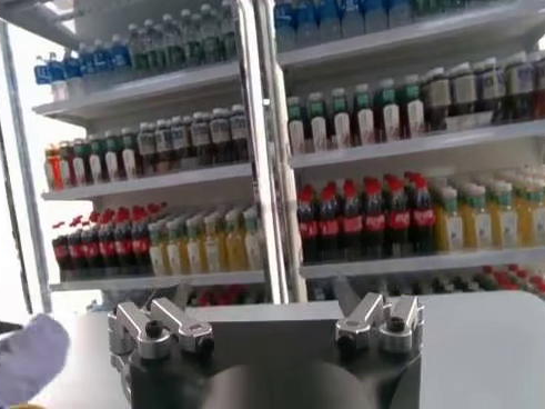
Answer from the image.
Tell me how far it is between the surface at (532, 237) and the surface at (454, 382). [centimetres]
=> 85.6
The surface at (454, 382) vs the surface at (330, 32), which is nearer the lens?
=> surface at (454, 382)
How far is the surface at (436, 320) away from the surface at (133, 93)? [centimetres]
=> 125.4
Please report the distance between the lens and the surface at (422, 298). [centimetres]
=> 65.1
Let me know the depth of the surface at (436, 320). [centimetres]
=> 56.4
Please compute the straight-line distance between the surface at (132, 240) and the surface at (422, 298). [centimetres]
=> 103.3
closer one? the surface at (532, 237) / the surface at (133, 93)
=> surface at (532, 237)
